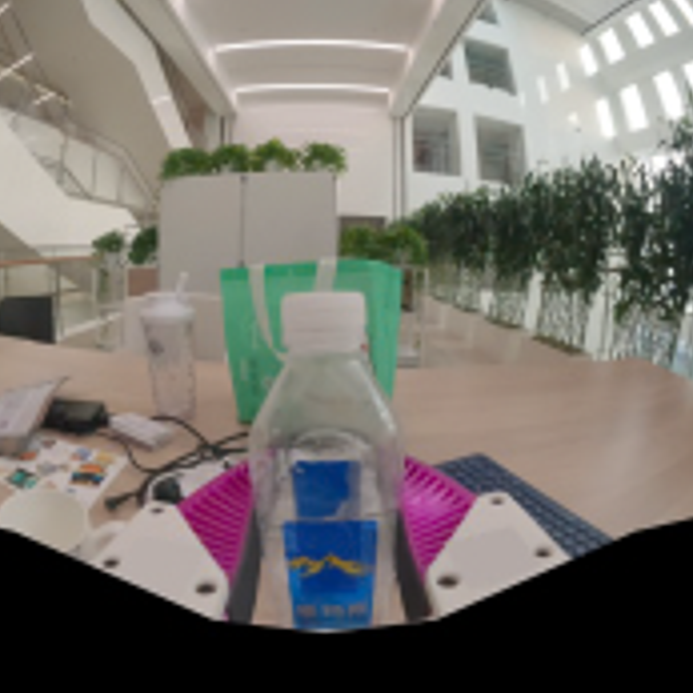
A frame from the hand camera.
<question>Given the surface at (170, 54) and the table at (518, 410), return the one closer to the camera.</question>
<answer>the table at (518, 410)</answer>
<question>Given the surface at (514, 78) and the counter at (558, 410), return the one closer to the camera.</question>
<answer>the counter at (558, 410)</answer>
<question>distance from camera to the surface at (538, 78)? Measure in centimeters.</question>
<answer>389.2 centimeters</answer>
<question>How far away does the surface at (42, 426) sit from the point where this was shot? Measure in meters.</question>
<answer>0.402 meters</answer>
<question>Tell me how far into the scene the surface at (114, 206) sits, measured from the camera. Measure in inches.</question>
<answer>171.5 inches</answer>
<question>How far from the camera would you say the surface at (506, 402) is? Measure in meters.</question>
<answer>0.667 meters</answer>
